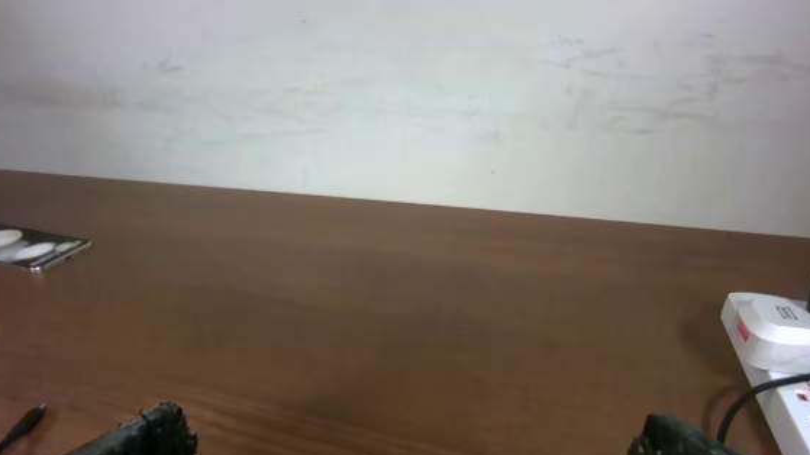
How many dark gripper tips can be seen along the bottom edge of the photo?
There are two dark gripper tips along the bottom edge.
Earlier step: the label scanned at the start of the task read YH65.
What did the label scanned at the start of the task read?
The label read YH65.
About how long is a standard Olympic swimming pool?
A standard Olympic swimming pool is 50 metres long.
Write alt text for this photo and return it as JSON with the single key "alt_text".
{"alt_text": "A mostly bare brown tabletop against a pale, scuffed wall, with a few items at the edges of the view."}
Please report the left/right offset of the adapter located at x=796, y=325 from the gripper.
Right: 9.7 inches
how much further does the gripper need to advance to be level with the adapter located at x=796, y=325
7.5 inches
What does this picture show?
It shows a brown wooden-looking surface in front of a scuffed whitish wall, with a white plug and power strip at the right and part of a dark, shiny object at the left.
